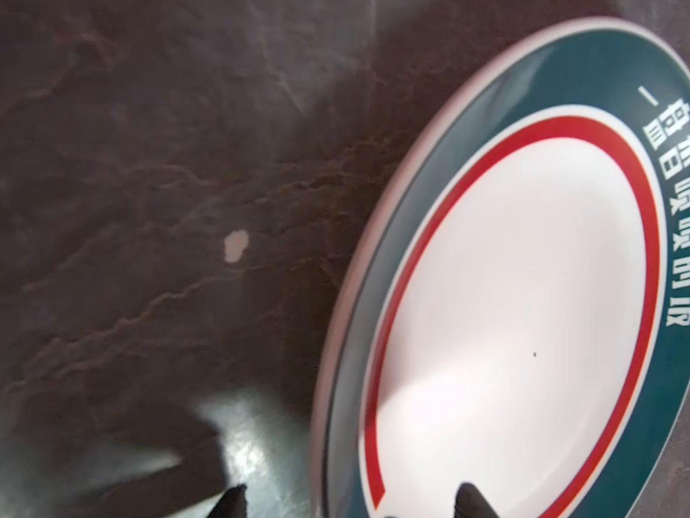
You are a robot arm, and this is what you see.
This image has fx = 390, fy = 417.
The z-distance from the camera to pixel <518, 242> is 0.128m.
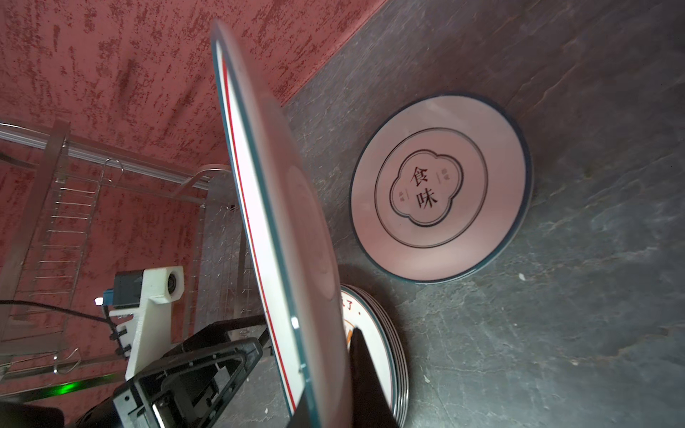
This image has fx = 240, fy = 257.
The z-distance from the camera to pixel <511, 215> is 0.203m.
